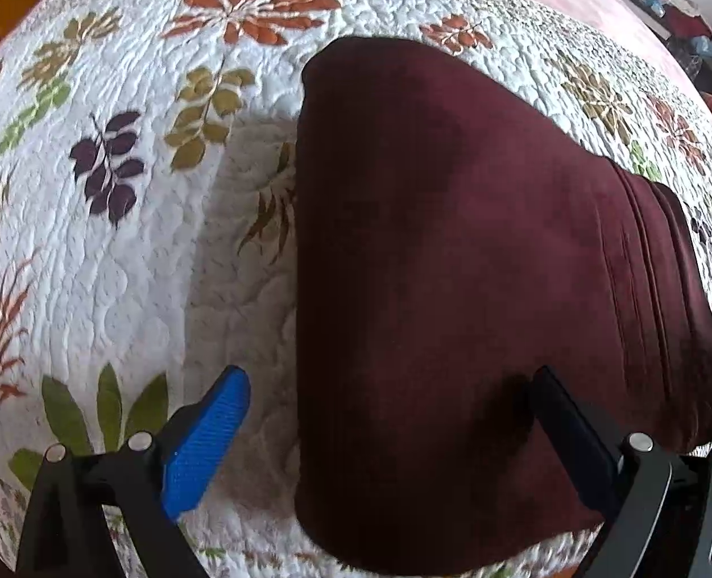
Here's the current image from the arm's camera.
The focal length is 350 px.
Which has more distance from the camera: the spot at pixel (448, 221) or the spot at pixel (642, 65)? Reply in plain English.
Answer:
It would be the spot at pixel (642, 65).
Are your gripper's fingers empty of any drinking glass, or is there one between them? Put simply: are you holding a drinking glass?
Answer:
No, there is no drinking glass in your gripper.
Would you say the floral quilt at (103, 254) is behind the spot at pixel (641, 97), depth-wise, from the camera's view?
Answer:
No.
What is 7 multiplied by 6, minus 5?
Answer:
It is 37.
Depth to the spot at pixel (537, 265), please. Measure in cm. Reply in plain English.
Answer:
12.7 cm from the camera.
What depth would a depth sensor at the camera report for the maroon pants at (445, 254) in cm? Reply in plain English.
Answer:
12.1 cm from the camera.
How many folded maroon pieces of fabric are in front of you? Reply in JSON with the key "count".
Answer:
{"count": 1}
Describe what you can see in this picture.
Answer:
A folded maroon piece of fabric lies on a white quilt patterned with colourful leaves and flowers, with two dark gripper fingers reaching in from the bottom, one showing a blue pad.
